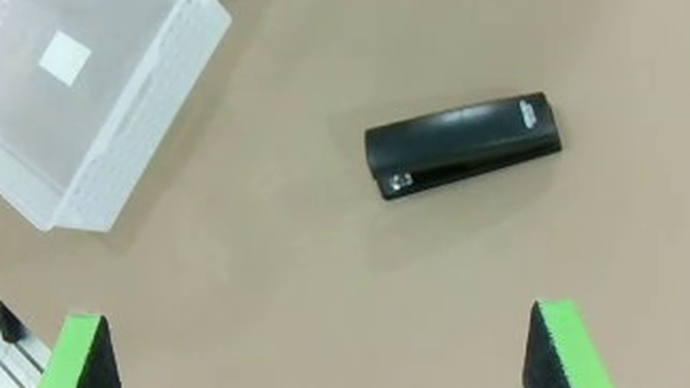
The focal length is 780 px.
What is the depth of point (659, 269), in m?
0.418
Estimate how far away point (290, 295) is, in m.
0.504
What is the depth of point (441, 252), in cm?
47.5
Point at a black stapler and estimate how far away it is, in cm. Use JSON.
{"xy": [433, 150], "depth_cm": 45.4}
